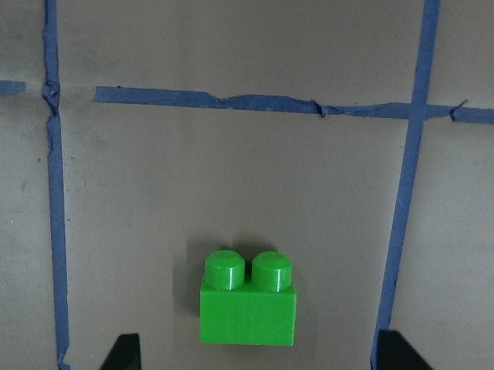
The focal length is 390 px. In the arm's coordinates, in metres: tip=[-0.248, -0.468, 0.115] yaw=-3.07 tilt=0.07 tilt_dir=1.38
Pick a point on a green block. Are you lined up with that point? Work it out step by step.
Green block: pixel (245, 310)
Spot straight below the gripper: (248, 259)
Error right in the picture ≈ -0.002 m
Error up in the picture ≈ -0.029 m
Picture right, in the arm's axes = (cos(yaw), sin(yaw)) = (cos(-3.07), sin(-3.07)) = (-0.997, -0.072)
Picture up, in the arm's axes = (-sin(yaw), cos(yaw)) = (0.072, -0.997)
Move = error right * picture right + error up * picture up = -0.002 * (-0.997, -0.072) + (-0.029) * (0.072, -0.997) = (0.000, 0.029) m
Goal = tip + move = (-0.248, -0.468) + (0.000, 0.029) = (-0.248, -0.439) m
Length of the move = sqrt(0.000^2 + 0.029^2) = 0.029 m
Lined up (within 0.02 m)? 0.029 >= 0.02, so no
